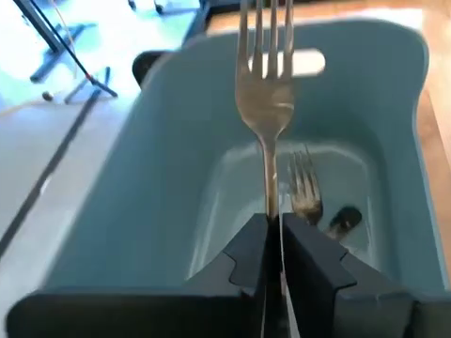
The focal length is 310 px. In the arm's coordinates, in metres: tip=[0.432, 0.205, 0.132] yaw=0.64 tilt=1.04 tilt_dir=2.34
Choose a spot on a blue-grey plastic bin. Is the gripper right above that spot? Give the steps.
Blue-grey plastic bin: pixel (129, 216)
Spot straight below the gripper: (301, 316)
Gap right in the image: about -0.091 m
Gap up in the image: about 0.040 m
Image right, in the arm's axes = (cos(yaw), sin(yaw)) = (cos(0.64), sin(0.64)) = (0.802, 0.597)
Image up, in the arm's axes = (-sin(yaw), cos(yaw)) = (-0.597, 0.802)
Move = gap right * image right + gap up * image up = -0.091 * (0.802, 0.597) + 0.040 * (-0.597, 0.802) = (-0.097, -0.022) m
New position = tip + move = (0.432, 0.205) + (-0.097, -0.022) = (0.335, 0.183) m
Distance to move = sqrt((-0.097)^2 + (-0.022)^2) = 0.099 m
Lined up (within 0.02 m)? 0.099 >= 0.02, so no
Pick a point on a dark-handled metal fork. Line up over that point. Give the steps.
Dark-handled metal fork: pixel (264, 76)
Spot straight below the gripper: (301, 316)
Gap right in the image: about 0.005 m, ignoring height (the point only appears left of the landing spot because of the viewpoint)
Gap up in the image: about 0.040 m
Image right, in the arm's axes = (cos(yaw), sin(yaw)) = (cos(0.64), sin(0.64)) = (0.802, 0.597)
Image up, in the arm's axes = (-sin(yaw), cos(yaw)) = (-0.597, 0.802)
Move = gap right * image right + gap up * image up = 0.005 * (0.802, 0.597) + 0.040 * (-0.597, 0.802) = (-0.020, 0.035) m
New position = tip + move = (0.432, 0.205) + (-0.020, 0.035) = (0.412, 0.240) m
Distance to move = sqrt((-0.020)^2 + 0.035^2) = 0.040 m
Lined up to begin with (within 0.02 m)? 0.040 >= 0.02, so no
